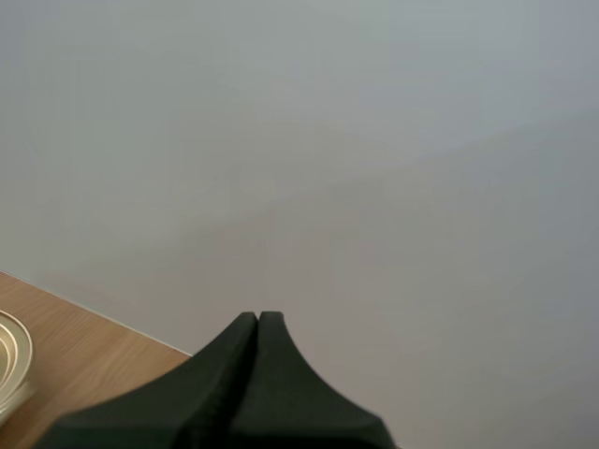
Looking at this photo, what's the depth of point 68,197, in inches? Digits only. 16.4
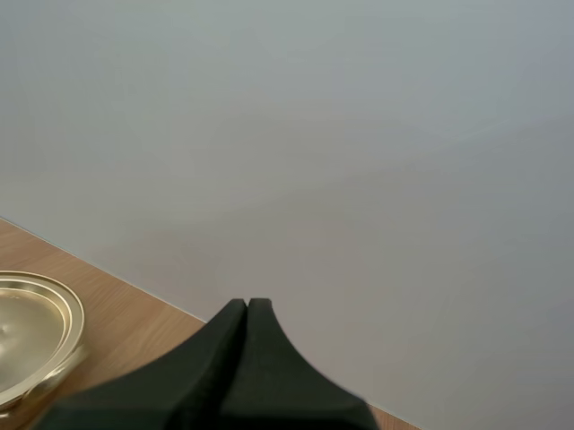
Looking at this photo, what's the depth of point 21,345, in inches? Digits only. 12.0
